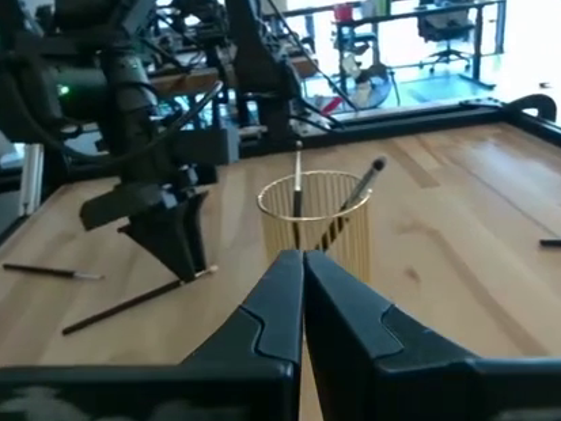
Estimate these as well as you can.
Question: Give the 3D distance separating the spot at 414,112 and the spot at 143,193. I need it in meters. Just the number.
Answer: 0.573

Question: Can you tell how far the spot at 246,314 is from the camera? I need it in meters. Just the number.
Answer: 0.073

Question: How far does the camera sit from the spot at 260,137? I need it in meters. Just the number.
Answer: 0.724

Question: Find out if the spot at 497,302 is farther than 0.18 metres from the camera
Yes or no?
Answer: Yes.

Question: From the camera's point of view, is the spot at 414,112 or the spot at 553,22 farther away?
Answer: spot at 553,22

